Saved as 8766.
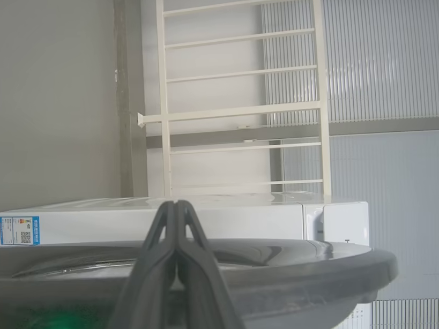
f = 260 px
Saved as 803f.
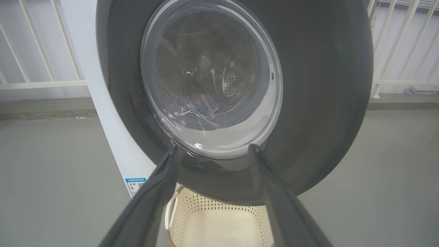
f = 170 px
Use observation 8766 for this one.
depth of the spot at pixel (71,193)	29.8 inches
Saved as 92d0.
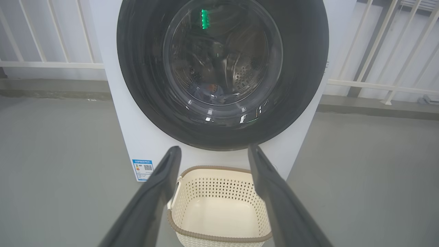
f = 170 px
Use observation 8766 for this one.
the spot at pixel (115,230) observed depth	19.7 inches
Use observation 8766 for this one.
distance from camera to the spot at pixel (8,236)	20.2 inches
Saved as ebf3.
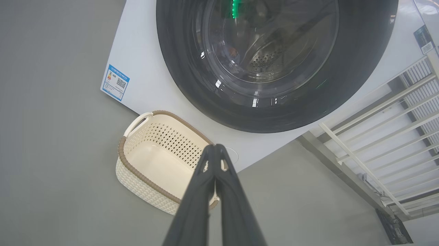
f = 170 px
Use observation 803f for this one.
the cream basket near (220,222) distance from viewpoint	21.2 inches
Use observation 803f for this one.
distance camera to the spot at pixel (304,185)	10.2 inches
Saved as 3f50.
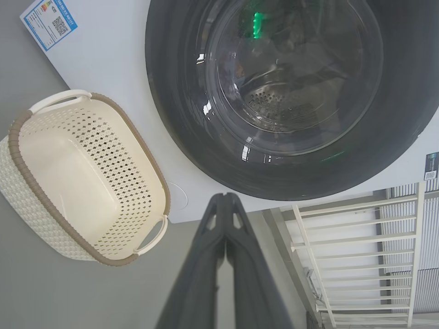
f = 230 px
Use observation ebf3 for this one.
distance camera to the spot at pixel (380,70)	14.5 inches
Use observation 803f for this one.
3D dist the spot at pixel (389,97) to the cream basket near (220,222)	60.0 inches
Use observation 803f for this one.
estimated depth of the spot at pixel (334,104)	7.7 inches
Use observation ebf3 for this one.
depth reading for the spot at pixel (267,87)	17.6 inches
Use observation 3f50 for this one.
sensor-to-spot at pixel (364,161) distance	15.0 inches
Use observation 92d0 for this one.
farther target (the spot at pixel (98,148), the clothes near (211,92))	the spot at pixel (98,148)
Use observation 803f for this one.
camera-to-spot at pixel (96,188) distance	25.1 inches
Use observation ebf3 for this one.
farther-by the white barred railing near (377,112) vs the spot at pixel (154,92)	25.2 inches
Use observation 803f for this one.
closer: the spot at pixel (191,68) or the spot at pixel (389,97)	the spot at pixel (191,68)
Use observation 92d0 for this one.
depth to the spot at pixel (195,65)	17.4 inches
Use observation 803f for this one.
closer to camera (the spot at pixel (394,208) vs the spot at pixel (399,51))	the spot at pixel (394,208)
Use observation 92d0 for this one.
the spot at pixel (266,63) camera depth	16.6 inches
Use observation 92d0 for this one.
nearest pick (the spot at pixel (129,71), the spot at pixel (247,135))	the spot at pixel (129,71)
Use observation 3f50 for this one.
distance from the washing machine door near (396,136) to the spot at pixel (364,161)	2.5 inches
